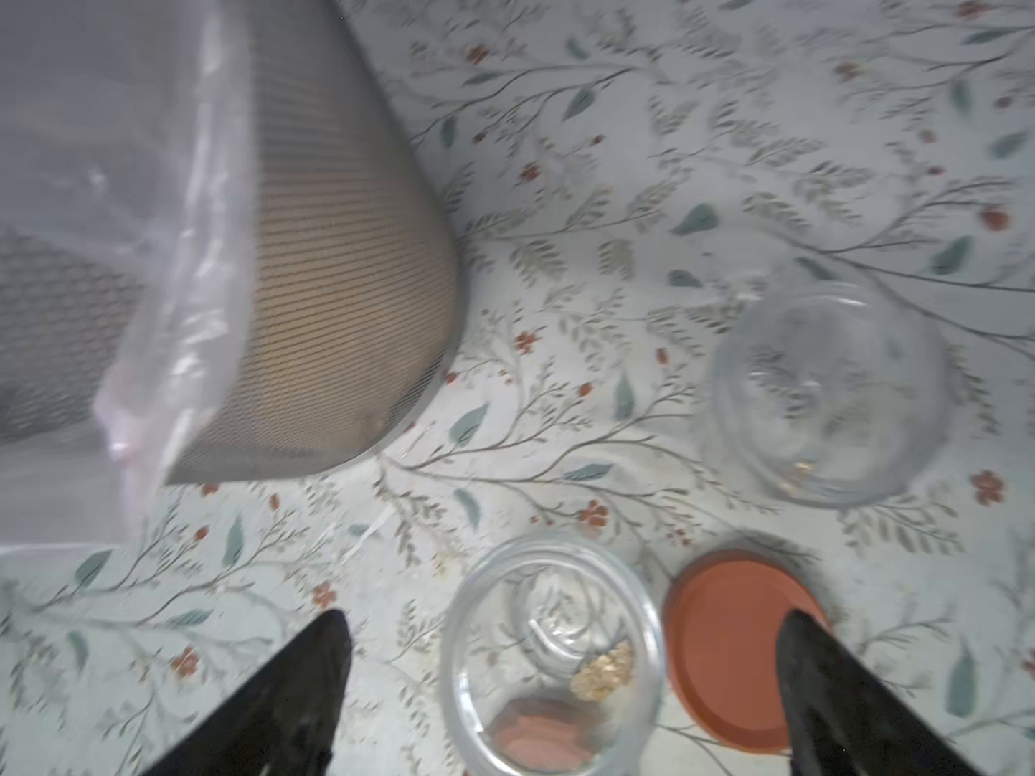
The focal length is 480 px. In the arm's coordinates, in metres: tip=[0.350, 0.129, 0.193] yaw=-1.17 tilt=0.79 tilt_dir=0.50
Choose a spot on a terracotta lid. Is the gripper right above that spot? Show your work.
Terracotta lid: pixel (731, 597)
Spot straight below the gripper: (603, 575)
Error right in the picture ≈ 0.065 m
Error up in the picture ≈ -0.008 m
Picture right, in the arm's axes = (cos(yaw), sin(yaw)) = (cos(-1.17), sin(-1.17)) = (0.390, -0.921)
Picture up, in the arm's axes = (-sin(yaw), cos(yaw)) = (0.921, 0.390)
Move = error right * picture right + error up * picture up = 0.065 * (0.390, -0.921) + (-0.008) * (0.921, 0.390) = (0.018, -0.063) m
New position = tip + move = (0.350, 0.129) + (0.018, -0.063) = (0.368, 0.066) m
Length of the move = sqrt(0.018^2 + (-0.063)^2) = 0.066 m
Lined up (within 0.02 m)? 0.066 >= 0.02, so no
